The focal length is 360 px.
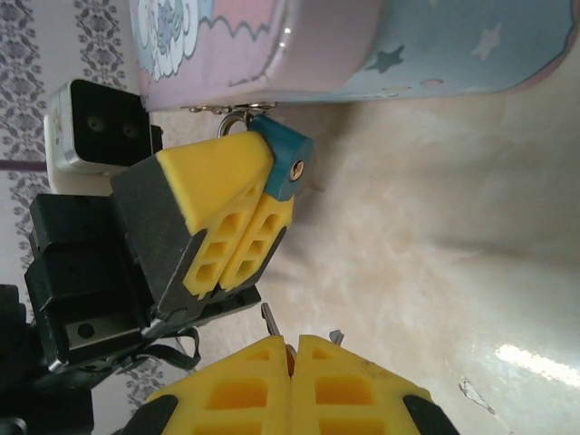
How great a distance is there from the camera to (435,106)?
0.377 feet

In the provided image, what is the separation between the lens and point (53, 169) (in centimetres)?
17.2

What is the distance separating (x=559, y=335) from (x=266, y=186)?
0.318 feet

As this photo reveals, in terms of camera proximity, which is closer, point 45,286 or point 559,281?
point 559,281

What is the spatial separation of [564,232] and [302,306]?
0.493ft

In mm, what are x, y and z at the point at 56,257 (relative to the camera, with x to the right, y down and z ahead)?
(-90, 14, 135)

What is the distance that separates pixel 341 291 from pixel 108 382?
2.190 ft

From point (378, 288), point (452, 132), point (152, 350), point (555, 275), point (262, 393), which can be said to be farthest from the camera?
point (152, 350)

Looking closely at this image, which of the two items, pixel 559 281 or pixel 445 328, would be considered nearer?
pixel 559 281

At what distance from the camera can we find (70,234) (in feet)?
0.46

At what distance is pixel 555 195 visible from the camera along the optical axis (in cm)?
8.7

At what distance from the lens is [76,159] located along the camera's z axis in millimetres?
163

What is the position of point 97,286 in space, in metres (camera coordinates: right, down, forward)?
(-0.076, 0.026, 0.139)

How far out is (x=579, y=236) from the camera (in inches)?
3.31

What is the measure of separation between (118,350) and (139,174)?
71mm

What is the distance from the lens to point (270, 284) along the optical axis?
0.25 meters

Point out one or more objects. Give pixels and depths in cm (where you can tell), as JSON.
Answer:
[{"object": "key", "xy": [269, 319]}, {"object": "padlock", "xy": [287, 165], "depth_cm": 12.4}, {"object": "pale marbled table", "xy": [435, 208], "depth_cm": 12.0}]

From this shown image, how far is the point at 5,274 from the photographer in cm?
59.4
